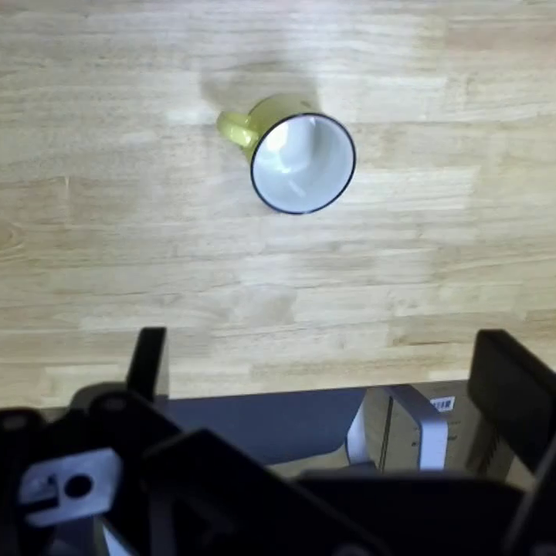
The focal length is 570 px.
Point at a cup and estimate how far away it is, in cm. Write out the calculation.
Pixel: (302, 164)
Edge pixels: (264, 98), (328, 206)
Span in pixels = √((328 − 264)² + (206 − 98)²) = 126 px
True span ≈ 11.9 cm
Depth = focal length × true span ÷ span in pixels = 570 × 11.9 ÷ 126 = 53.8 cm
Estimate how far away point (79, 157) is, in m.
0.564
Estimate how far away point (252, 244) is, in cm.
64.4
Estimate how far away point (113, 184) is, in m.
0.584
